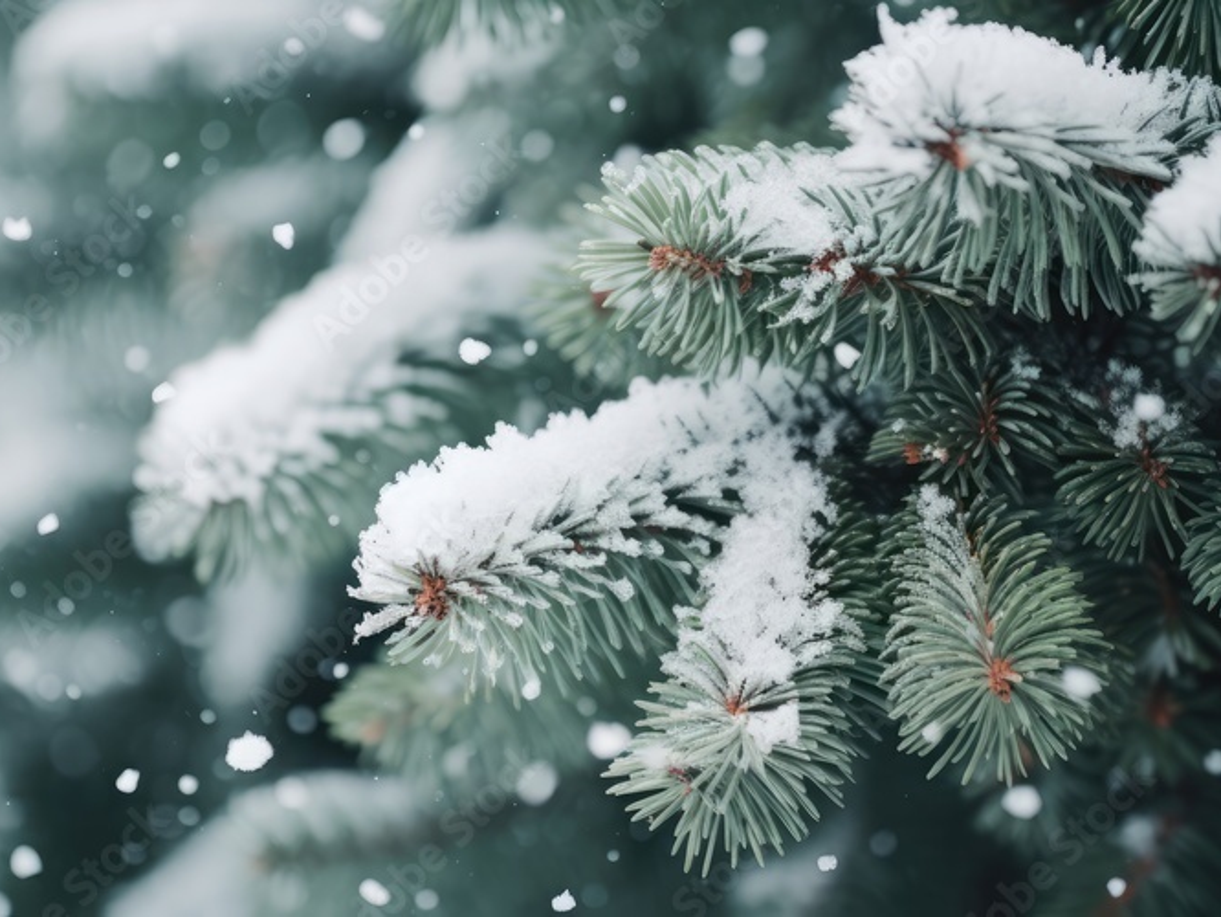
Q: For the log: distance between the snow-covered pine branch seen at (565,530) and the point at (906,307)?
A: 8.4 cm.
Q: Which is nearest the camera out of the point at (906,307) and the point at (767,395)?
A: The point at (906,307).
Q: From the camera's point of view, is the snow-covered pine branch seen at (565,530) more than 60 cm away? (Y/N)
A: N.
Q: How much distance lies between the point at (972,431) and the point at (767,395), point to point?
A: 5.1 cm.
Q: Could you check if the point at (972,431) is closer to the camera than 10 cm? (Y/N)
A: N.
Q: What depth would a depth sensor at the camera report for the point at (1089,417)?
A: 28.2 cm.
